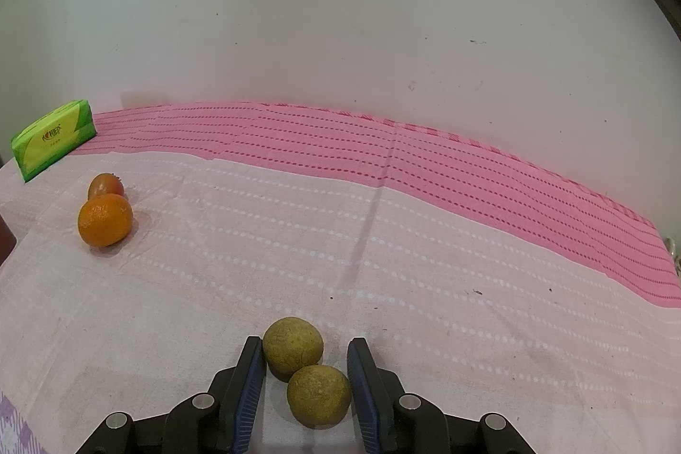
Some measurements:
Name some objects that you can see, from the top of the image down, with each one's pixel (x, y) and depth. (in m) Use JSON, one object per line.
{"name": "small red tomato", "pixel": [105, 183], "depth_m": 0.177}
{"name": "orange fruit", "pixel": [105, 220], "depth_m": 0.152}

